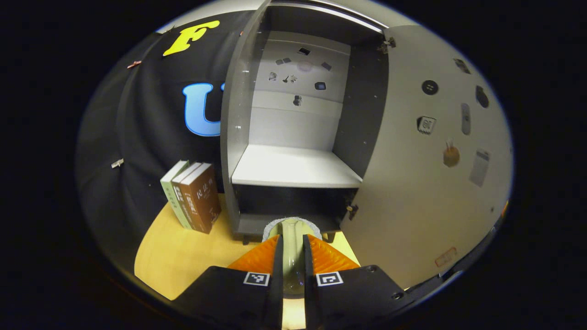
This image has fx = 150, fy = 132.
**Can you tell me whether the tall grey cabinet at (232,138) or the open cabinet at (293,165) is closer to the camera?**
tall grey cabinet

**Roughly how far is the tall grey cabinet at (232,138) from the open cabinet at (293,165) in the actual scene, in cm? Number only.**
19.5

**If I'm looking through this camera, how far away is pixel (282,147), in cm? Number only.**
57.5

